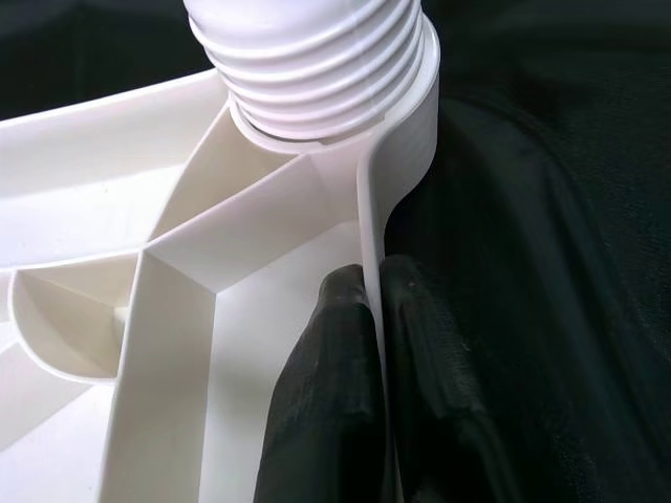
From the camera, how far is the spot at (534,331)? A rough figure will do.
Answer:
The spot at (534,331) lies at roughly 4 inches from the camera.
Please compute the straight-line distance between the spot at (629,289) and the spot at (446,372). A rough figure will do.
Answer:
The straight-line distance between the spot at (629,289) and the spot at (446,372) is 3 inches.
Which is closer to the camera if you compare the spot at (630,269) and the spot at (466,214)?
Answer:
Of the spot at (466,214) and the spot at (630,269), the one nearer the lens is the spot at (630,269).
Which would the camera see as farther away: the spot at (629,289) or the spot at (146,168)?
Answer:
Of the spot at (629,289) and the spot at (146,168), the more remote from the camera is the spot at (146,168).
How far would I have to move to get from the spot at (146,168) to the spot at (493,293) in a straight line? A rough figure will do.
Answer:
The segment joining the spot at (146,168) and the spot at (493,293) has a length of 6 inches.
